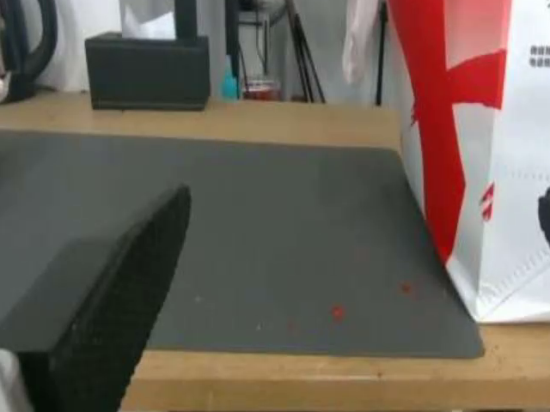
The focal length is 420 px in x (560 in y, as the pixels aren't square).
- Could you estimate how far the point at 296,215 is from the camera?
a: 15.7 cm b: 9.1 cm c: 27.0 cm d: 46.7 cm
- d: 46.7 cm
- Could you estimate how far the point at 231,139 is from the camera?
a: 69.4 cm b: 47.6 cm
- a: 69.4 cm
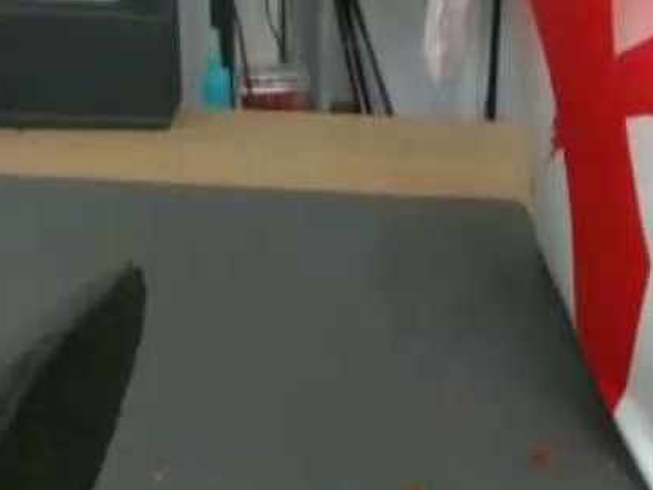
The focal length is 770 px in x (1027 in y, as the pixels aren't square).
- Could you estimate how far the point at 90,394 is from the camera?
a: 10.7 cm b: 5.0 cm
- a: 10.7 cm
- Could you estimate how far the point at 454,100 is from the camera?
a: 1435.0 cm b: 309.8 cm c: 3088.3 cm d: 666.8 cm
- b: 309.8 cm
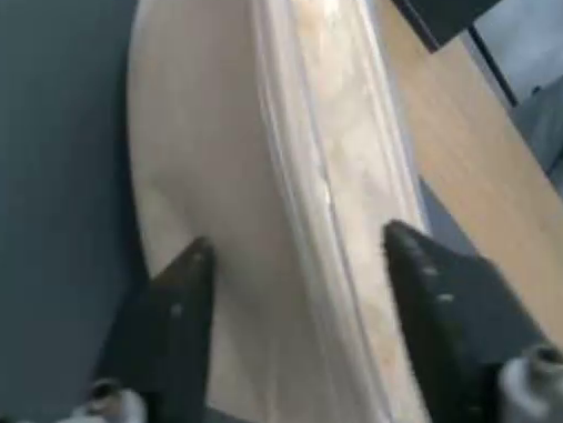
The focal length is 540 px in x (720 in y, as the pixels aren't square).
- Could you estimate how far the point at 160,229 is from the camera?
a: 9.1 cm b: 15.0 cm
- b: 15.0 cm
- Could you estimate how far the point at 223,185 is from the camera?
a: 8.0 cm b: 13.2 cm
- b: 13.2 cm
